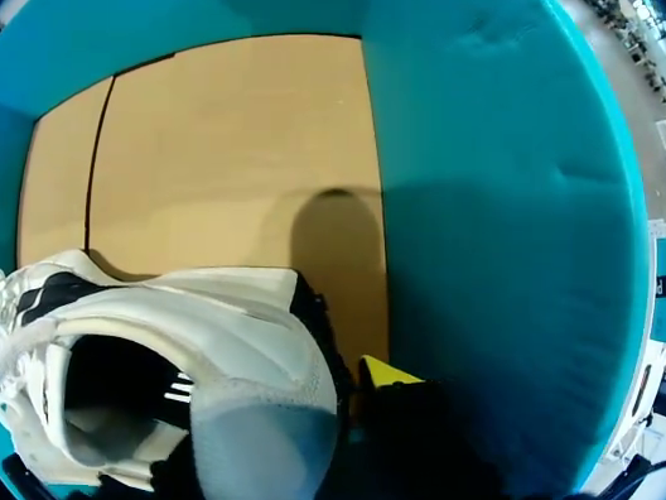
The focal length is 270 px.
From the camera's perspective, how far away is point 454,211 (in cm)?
8.0

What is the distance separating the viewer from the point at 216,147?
13.9 centimetres

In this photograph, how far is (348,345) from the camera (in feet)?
0.47

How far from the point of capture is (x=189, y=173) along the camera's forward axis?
5.41 inches

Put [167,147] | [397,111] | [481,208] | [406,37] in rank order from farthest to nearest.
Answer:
[167,147]
[397,111]
[406,37]
[481,208]

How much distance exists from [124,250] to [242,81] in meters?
0.13

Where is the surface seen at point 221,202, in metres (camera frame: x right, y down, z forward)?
(-0.063, -0.027, 0.139)

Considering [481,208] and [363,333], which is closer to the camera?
[481,208]

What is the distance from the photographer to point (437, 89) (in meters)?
0.08

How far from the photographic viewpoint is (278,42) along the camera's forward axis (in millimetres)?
144

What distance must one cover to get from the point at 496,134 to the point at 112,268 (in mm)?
206

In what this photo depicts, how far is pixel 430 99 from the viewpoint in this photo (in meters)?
0.08

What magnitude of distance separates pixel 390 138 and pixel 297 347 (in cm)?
10.8

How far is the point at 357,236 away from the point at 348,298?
0.112 ft

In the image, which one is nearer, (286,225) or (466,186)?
(466,186)

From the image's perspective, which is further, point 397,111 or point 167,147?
point 167,147

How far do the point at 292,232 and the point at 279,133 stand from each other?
6.0 cm

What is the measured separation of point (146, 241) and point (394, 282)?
14.8 centimetres

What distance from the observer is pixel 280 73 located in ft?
0.47

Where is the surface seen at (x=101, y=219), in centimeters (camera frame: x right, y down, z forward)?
(-15.8, -2.3, 13.0)

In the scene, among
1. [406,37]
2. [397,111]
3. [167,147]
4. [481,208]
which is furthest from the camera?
[167,147]

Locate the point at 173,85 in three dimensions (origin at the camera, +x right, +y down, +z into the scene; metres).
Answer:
(-0.112, -0.119, 0.137)

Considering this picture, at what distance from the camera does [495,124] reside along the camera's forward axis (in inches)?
2.07
